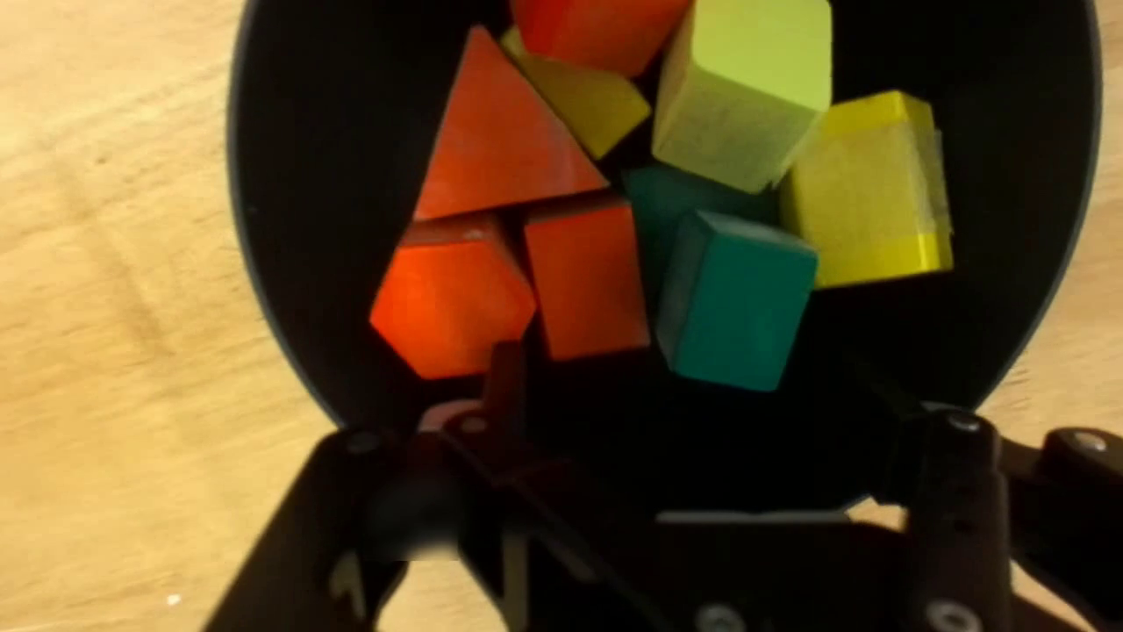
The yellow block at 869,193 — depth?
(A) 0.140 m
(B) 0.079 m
A
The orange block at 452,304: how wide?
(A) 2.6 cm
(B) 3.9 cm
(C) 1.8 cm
B
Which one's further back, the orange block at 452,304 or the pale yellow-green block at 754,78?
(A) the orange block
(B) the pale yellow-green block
A
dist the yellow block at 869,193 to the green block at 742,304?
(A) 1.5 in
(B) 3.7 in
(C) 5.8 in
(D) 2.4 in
A
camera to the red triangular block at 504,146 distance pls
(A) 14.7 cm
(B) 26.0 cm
A
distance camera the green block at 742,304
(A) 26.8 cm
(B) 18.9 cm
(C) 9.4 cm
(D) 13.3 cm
D
